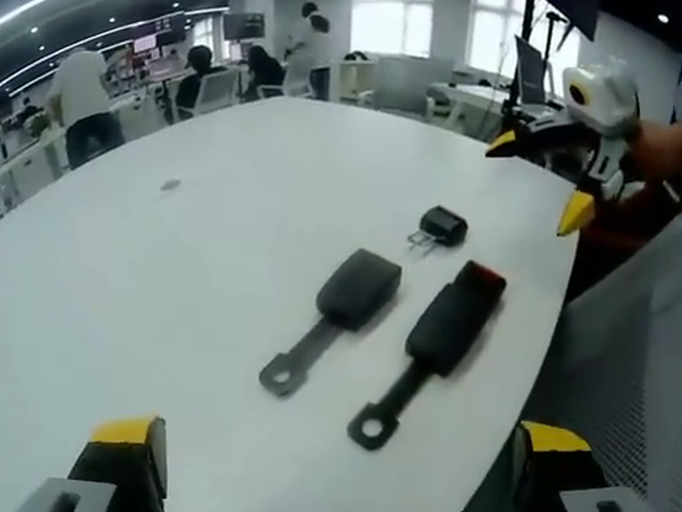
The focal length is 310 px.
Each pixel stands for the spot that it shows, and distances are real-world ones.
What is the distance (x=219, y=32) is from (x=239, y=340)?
436.4 centimetres

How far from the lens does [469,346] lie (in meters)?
0.230

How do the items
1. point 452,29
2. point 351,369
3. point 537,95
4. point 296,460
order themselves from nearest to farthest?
point 296,460
point 351,369
point 537,95
point 452,29

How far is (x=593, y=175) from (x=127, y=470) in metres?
0.367

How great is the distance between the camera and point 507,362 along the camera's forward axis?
0.747 feet

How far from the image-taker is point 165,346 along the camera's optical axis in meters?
0.217

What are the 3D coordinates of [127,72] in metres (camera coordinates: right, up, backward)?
(-2.454, 2.192, -2.506)

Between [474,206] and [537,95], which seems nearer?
[474,206]

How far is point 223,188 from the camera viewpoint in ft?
1.386

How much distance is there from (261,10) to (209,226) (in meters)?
4.559

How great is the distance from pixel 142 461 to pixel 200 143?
26.08 inches

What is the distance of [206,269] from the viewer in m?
0.290

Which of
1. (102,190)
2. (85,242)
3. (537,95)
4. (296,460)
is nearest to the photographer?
(296,460)

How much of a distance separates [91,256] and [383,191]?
0.408m

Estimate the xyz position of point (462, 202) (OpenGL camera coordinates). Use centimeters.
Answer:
(18.0, 8.1, -43.2)

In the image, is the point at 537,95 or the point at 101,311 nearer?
the point at 101,311

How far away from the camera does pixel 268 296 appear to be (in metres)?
0.273

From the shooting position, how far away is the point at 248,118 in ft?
2.441

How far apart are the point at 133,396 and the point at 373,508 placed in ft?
0.615

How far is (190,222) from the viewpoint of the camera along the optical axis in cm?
35.2

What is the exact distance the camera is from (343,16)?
3.336 metres

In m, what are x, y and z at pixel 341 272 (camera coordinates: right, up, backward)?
(0.001, -0.014, -0.267)

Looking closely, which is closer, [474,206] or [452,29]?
[474,206]
